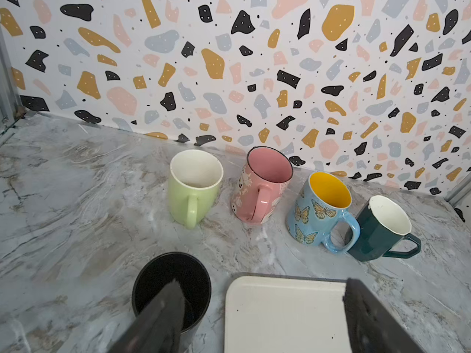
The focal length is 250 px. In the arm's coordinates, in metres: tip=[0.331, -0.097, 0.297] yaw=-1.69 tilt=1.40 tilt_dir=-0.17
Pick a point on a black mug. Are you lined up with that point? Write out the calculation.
Black mug: pixel (160, 275)
Where the gripper would land if lowered vertically: below the image
Gap right in the image ≈ -0.054 m
Gap up in the image ≈ 0.117 m
Image right, in the arm's axes = (cos(yaw), sin(yaw)) = (cos(-1.69), sin(-1.69)) = (-0.119, -0.993)
Image up, in the arm's axes = (-sin(yaw), cos(yaw)) = (0.993, -0.119)
Move = gap right · image right + gap up · image up = -0.054 · (-0.119, -0.993) + 0.117 · (0.993, -0.119) = (0.123, 0.040) m
Goal = tip + move = (0.331, -0.097) + (0.123, 0.040) = (0.454, -0.057) m
Distance to move = √(0.123² + 0.040²) = 0.129 m
Lined up (within 0.02 m)? 0.129 ≥ 0.02, so no
